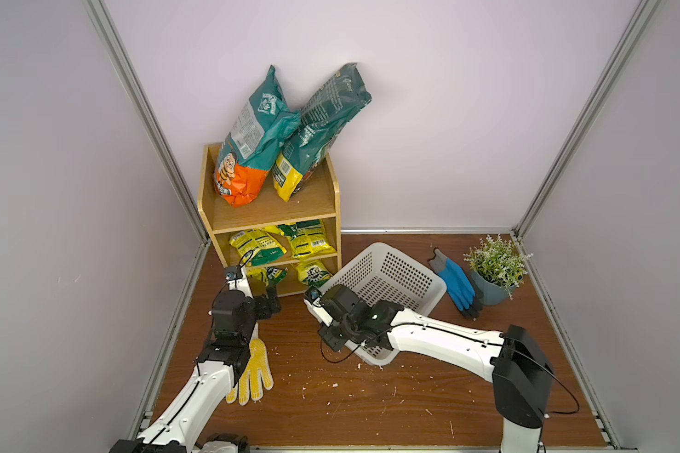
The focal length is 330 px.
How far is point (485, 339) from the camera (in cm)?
50.1
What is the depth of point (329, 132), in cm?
75.5
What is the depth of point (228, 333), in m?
0.644
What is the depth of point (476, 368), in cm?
49.9
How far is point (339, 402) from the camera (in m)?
0.852
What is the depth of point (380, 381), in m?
0.883
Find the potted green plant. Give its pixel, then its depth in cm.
(498, 268), 91.4 cm
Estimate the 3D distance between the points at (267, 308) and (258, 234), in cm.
26.4
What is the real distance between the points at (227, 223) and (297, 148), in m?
0.248
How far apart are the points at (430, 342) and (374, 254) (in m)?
0.527
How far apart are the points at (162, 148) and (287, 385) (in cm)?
77.0
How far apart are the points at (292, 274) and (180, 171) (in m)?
0.489
